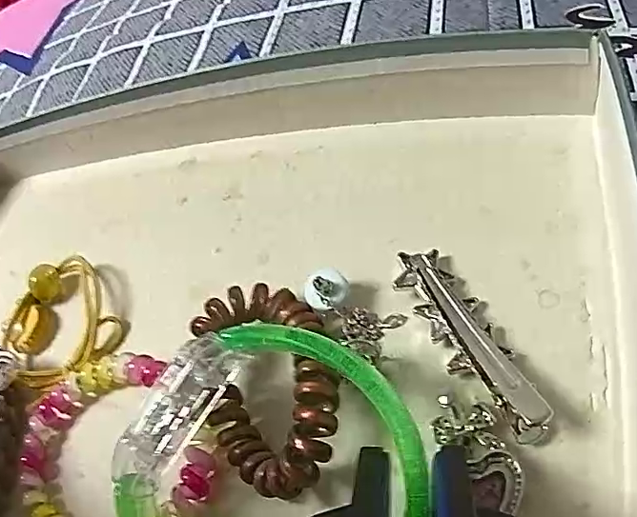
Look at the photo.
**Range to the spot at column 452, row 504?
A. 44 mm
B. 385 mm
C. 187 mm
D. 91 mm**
D.

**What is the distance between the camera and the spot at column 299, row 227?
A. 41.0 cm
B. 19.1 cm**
B.

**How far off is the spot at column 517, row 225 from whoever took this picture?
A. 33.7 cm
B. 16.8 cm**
B.

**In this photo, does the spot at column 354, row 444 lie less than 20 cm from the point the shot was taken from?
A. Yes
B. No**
A.

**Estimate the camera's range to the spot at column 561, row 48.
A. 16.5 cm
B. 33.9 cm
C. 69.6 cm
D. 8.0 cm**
A.

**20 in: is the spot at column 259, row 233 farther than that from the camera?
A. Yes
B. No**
B.

